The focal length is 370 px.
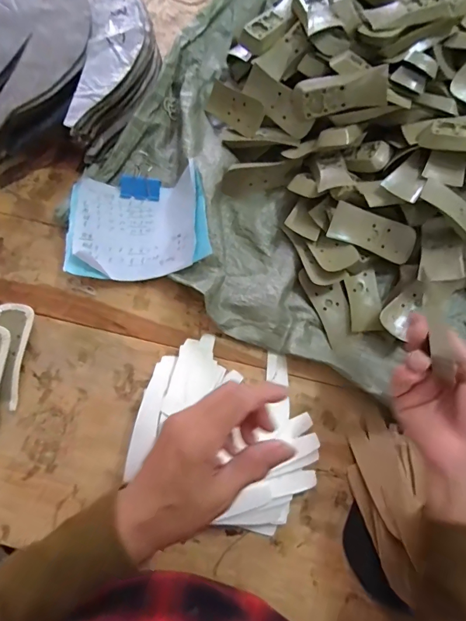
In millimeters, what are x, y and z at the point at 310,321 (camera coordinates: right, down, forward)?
(94, 14, 445)

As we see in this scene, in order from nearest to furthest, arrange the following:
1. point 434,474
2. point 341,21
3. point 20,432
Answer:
1. point 434,474
2. point 20,432
3. point 341,21

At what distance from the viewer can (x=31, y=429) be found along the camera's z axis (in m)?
0.405

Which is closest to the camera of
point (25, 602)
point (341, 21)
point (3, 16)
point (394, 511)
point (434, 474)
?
point (25, 602)

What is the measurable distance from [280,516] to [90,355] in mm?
273

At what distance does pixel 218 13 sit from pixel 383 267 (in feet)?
1.585

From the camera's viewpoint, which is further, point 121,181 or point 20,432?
point 121,181

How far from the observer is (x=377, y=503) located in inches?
14.60

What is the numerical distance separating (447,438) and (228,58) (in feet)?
1.947

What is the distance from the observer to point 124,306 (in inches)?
17.83

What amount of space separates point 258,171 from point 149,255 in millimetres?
181

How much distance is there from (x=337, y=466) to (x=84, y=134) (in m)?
0.486

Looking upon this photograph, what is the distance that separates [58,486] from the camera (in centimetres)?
38.8

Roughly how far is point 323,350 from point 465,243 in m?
0.201

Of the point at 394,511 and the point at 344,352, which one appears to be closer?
the point at 394,511

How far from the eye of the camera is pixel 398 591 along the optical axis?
0.337 m

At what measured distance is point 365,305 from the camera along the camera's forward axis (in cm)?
44.9

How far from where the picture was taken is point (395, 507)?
0.361 meters

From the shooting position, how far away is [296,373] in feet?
1.432

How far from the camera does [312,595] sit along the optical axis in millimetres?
363

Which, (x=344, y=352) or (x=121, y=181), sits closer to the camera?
(x=344, y=352)

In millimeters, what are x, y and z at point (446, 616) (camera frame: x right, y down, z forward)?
(154, 220, 267)

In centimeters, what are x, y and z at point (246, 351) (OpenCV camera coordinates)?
(1.6, 4.8, 44.1)
